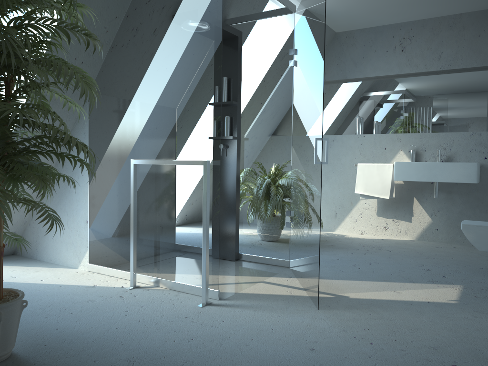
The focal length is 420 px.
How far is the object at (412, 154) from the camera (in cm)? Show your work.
Endpoints: (412, 144), (412, 161)
Actual size ~ 19.3 cm
Apparent size = 161 - 144 = 17 px
Distance from the camera = focal length * actual size / apparent size = 420 * 19.3 / 17 = 476.8 cm
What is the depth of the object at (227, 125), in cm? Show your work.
Endpoints: (227, 116), (227, 136)
Actual size ~ 17.8 cm
Apparent size = 136 - 116 = 20 px
Distance from the camera = focal length * actual size / apparent size = 420 * 17.8 / 20 = 373.8 cm
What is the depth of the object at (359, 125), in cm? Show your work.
Endpoints: (359, 116), (358, 134)
Actual size ~ 22.9 cm
Apparent size = sqrt((359 - 358)**2 + (134 - 116)**2) = 18 px
Distance from the camera = focal length * actual size / apparent size = 420 * 22.9 / 18 = 534.3 cm
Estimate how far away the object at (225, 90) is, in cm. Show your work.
Endpoints: (225, 76), (224, 101)
Actual size ~ 21.8 cm
Apparent size = sqrt((225 - 224)**2 + (101 - 76)**2) = 25 px
Distance from the camera = focal length * actual size / apparent size = 420 * 21.8 / 25 = 366.2 cm
